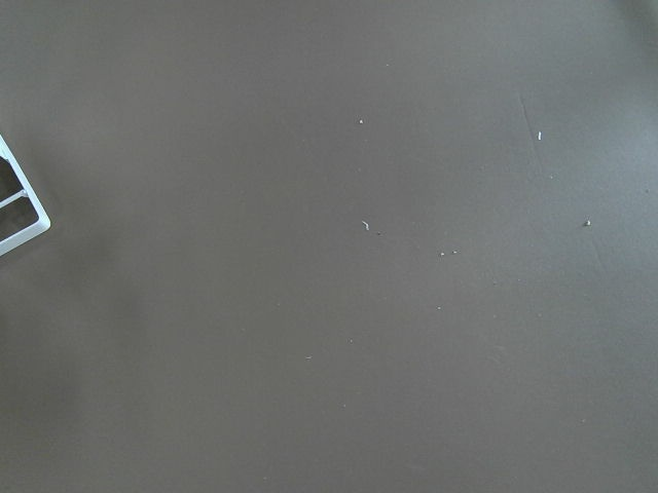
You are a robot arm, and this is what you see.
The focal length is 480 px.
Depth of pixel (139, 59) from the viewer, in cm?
37.8 cm.

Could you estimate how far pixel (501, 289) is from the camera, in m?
0.355 m.

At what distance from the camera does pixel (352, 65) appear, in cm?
39.3 cm.

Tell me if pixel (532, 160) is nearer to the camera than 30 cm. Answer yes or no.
No.

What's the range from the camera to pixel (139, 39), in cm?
38.2 cm.

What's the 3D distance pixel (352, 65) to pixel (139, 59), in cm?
17.0 cm.

